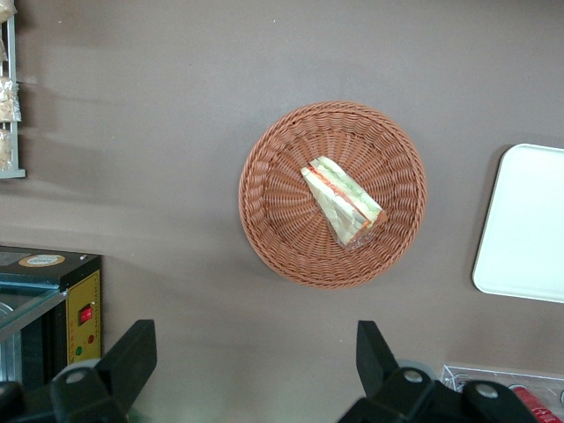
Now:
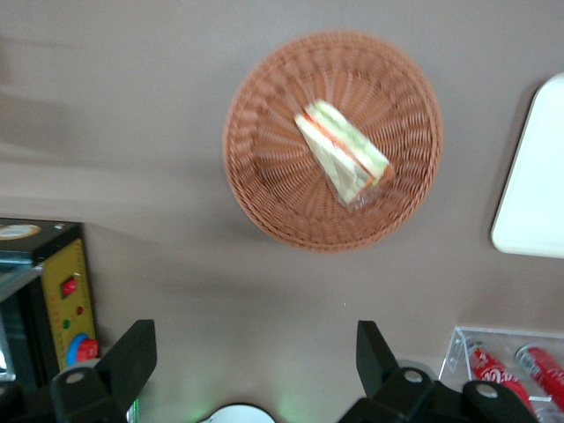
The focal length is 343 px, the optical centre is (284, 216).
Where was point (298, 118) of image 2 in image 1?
[303, 169]
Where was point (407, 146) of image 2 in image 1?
[397, 197]
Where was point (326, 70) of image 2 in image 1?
[328, 131]
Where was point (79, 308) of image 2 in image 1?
[91, 337]
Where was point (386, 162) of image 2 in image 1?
[379, 208]
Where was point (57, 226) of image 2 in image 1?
[81, 257]
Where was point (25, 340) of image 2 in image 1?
[41, 364]
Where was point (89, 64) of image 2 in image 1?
[126, 118]
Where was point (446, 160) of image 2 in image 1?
[430, 210]
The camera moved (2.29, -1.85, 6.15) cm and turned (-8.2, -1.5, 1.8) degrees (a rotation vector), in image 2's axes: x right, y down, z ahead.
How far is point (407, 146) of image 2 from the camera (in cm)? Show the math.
Same point in image 1: (397, 197)
Lens distortion: small
With the camera's turn undone = (397, 197) rotated by (8.2, 1.5, -1.8) degrees = (408, 143)
Disparity in y = 143 - 146 = -3 px, too small to triangulate
Estimated depth ≈ 48.9 cm
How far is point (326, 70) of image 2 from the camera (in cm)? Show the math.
Same point in image 1: (328, 131)
Lens distortion: small
With the camera's turn undone = (328, 131) rotated by (8.2, 1.5, -1.8) degrees = (336, 75)
Disparity in x = 336 - 326 = 10 px
Pixels from centre = 336 - 284 = 52 px
Depth = (focal length * move right - pixels from centre * move ahead) / disparity = (343 * 2.29 - 52 * 6.15) / 10 = (785.47 - 319.8) / 10 = 465.67 / 10 = 46.6 cm
